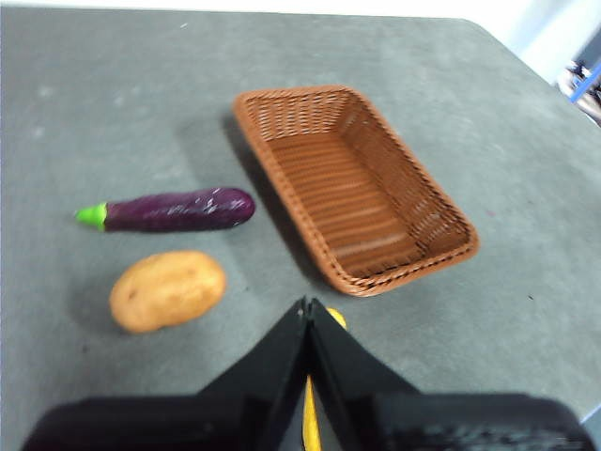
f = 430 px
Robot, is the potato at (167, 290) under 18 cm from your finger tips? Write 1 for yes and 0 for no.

0

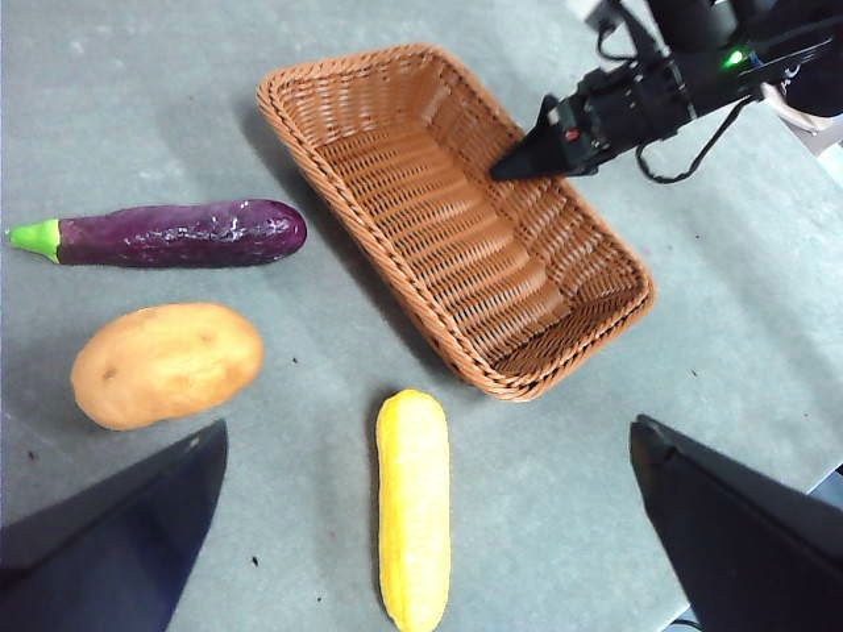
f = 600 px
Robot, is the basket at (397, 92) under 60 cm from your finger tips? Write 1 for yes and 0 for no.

1

